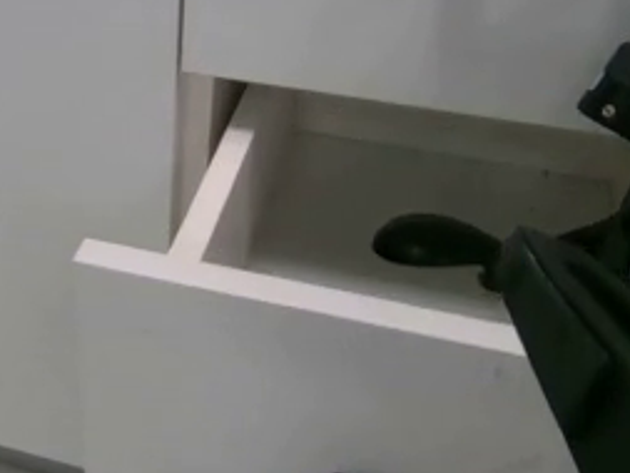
How far away does the spot at pixel (23, 220) sit from the point where this was shot (centimetres)? Digits only.
58.4

how far away is the spot at pixel (265, 377) from the camera in this shot
Measure in centimetres. Digits only.
37.8

Is the spot at pixel (31, 295) nearer to the point the photo was taken from than the spot at pixel (212, 1)? True or false?
false

